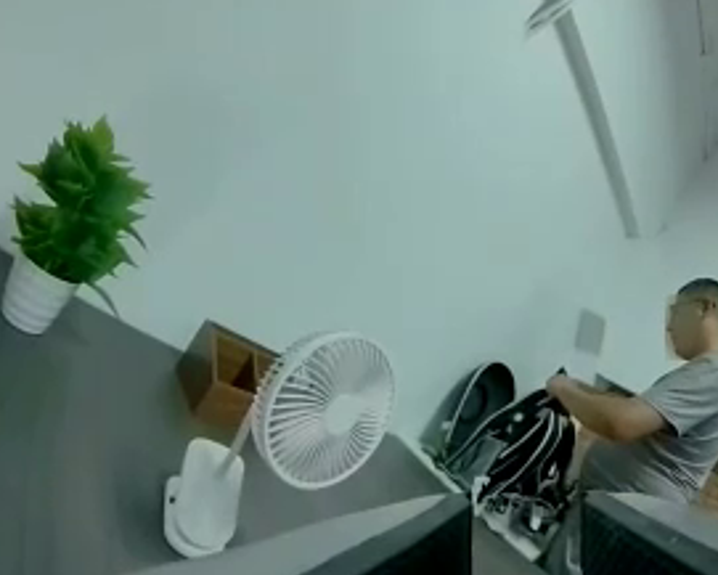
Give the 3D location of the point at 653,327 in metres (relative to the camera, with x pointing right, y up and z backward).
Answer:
(1.418, -0.196, -1.588)

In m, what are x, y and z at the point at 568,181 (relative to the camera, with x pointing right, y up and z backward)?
(0.766, 0.424, -1.352)

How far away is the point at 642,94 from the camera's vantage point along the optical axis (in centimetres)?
129.3

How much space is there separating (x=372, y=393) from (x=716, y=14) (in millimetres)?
2427

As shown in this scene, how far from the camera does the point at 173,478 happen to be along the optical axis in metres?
0.48

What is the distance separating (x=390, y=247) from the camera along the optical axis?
110.1cm

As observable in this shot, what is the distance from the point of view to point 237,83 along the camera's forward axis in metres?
0.80

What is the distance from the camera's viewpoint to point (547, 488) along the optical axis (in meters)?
1.04

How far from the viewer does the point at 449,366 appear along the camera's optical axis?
1367 mm

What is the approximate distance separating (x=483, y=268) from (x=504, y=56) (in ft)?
2.22

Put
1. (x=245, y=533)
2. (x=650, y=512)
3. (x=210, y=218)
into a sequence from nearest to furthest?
1. (x=650, y=512)
2. (x=245, y=533)
3. (x=210, y=218)

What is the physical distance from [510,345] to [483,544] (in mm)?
849

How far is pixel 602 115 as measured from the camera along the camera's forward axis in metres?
1.24

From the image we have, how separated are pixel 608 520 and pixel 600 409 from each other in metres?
0.96

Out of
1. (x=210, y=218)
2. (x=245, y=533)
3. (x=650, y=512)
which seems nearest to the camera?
(x=650, y=512)

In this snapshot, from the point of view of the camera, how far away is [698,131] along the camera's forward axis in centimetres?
161.6

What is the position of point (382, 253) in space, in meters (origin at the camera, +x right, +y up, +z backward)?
(0.061, 0.092, -1.095)

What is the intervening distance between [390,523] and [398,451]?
118.0cm

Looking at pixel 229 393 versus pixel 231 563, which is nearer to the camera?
pixel 231 563

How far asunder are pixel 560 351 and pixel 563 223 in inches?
26.24

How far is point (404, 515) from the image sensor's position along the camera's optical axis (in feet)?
0.32

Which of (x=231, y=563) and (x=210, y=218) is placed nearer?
(x=231, y=563)

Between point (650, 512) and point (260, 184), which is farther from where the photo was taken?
point (260, 184)
